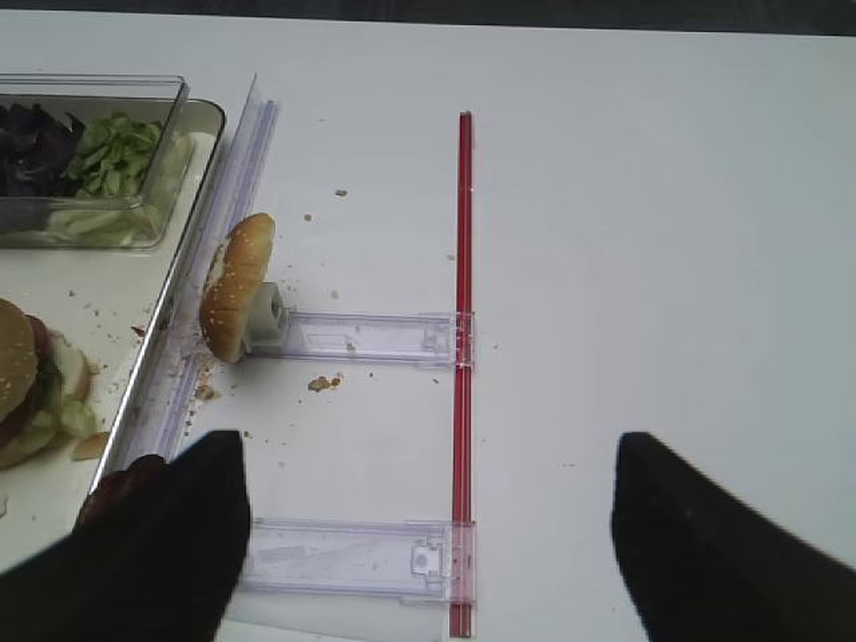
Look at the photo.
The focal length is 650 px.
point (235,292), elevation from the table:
76 millimeters
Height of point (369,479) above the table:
0 millimeters
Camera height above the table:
343 millimeters
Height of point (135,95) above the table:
42 millimeters
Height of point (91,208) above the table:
33 millimeters
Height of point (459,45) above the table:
0 millimeters
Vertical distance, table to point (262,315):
38 millimeters
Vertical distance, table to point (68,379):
19 millimeters
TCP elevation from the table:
228 millimeters
